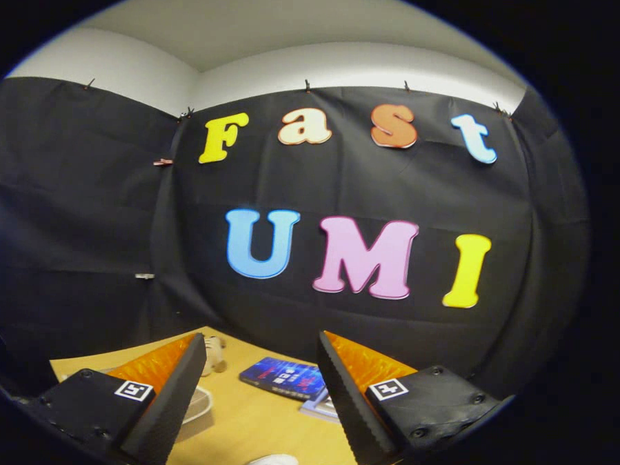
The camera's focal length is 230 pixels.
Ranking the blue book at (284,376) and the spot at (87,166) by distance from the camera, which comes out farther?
the spot at (87,166)
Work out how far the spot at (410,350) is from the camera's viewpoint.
70.4 cm
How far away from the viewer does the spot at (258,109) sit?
103.5 cm
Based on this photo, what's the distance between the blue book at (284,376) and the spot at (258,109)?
137.1 cm
